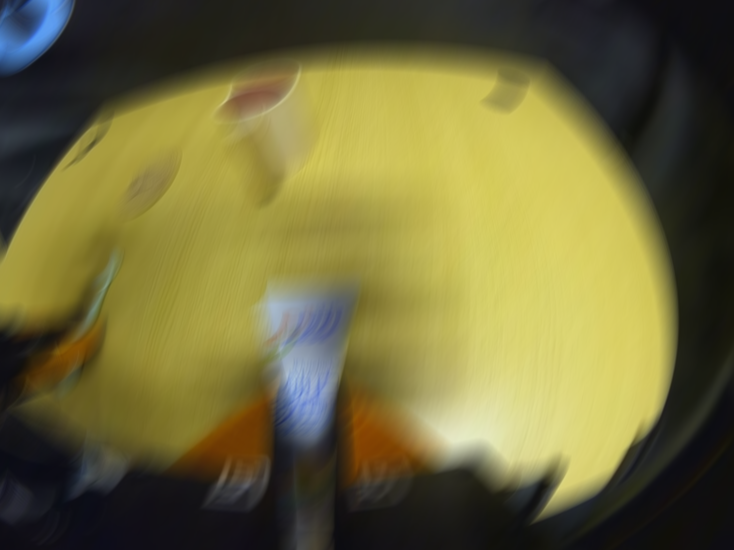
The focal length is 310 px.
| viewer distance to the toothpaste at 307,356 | 133 millimetres |
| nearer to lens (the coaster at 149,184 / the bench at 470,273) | The bench |
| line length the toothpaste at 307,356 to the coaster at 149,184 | 372 millimetres |
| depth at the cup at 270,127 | 244 millimetres |
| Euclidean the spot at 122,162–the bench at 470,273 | 550 millimetres |
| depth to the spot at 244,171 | 311 millimetres |
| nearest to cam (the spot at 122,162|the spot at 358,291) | The spot at 358,291 |
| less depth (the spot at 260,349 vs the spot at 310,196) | The spot at 260,349 |
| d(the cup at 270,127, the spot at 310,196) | 89 millimetres |
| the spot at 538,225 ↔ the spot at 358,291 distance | 196 millimetres |
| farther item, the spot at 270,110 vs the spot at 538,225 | The spot at 538,225 |
